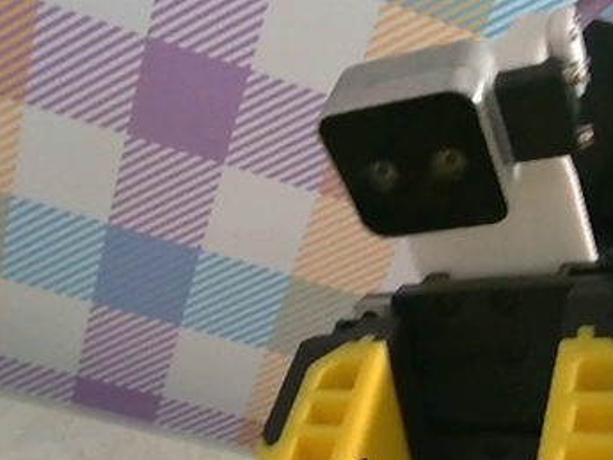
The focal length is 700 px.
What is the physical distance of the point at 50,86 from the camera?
0.611 m

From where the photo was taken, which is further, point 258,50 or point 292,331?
point 292,331

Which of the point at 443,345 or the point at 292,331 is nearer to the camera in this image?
the point at 443,345

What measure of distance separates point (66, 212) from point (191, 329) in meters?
0.162

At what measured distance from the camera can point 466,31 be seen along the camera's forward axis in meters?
0.579

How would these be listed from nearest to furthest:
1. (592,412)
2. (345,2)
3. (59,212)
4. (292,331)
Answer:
(592,412)
(345,2)
(59,212)
(292,331)

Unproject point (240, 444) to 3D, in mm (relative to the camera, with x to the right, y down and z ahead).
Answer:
(-70, 234, 755)

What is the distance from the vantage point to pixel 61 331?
70.6cm

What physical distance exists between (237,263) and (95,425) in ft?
0.646

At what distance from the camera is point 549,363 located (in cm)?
18.1

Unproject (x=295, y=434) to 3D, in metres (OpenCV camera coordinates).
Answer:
(-0.002, 0.049, 0.165)

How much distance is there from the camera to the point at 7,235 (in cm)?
66.7

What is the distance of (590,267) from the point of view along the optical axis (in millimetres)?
183

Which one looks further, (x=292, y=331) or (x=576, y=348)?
(x=292, y=331)

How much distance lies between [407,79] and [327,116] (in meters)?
0.021

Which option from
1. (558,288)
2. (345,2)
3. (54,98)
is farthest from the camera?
(54,98)

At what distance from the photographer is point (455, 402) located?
0.197m

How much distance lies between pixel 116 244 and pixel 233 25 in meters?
0.231

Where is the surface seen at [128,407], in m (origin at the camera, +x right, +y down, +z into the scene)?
(-0.185, 0.187, 0.739)

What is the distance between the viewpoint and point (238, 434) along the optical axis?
750 mm

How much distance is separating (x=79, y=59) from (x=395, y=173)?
19.44 inches

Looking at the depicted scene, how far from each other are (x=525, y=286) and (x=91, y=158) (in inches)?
20.65

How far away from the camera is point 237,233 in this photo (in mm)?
659
